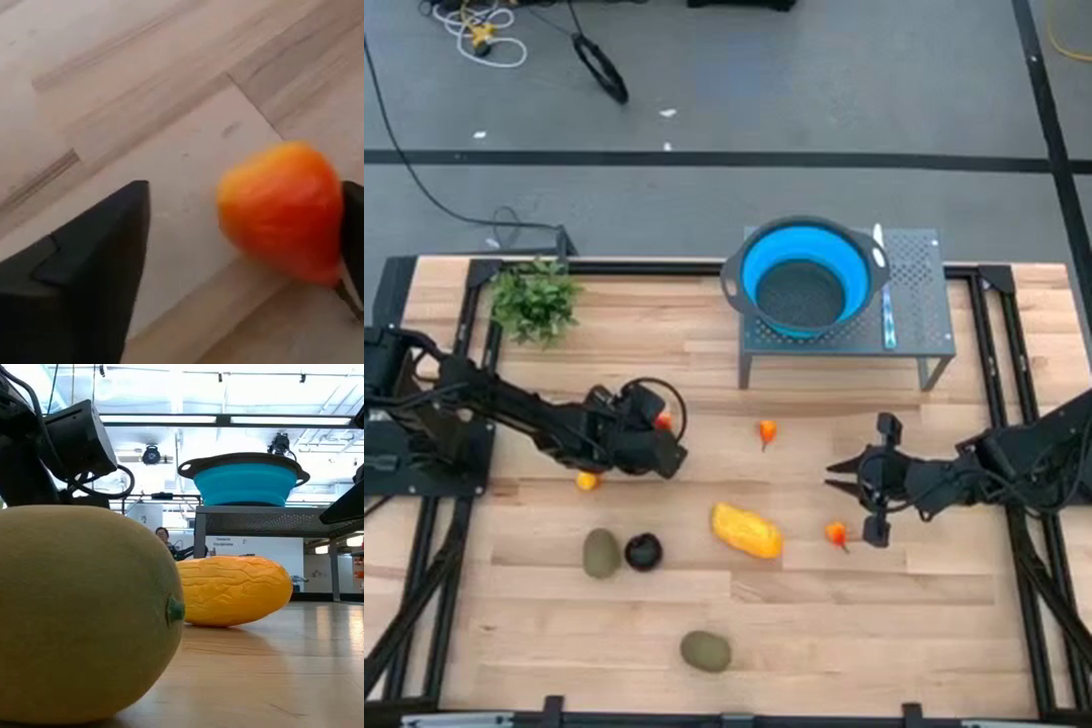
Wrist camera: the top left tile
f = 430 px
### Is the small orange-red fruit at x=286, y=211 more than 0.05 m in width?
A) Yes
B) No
B)

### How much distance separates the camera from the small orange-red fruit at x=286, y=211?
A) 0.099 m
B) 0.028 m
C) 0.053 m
A)

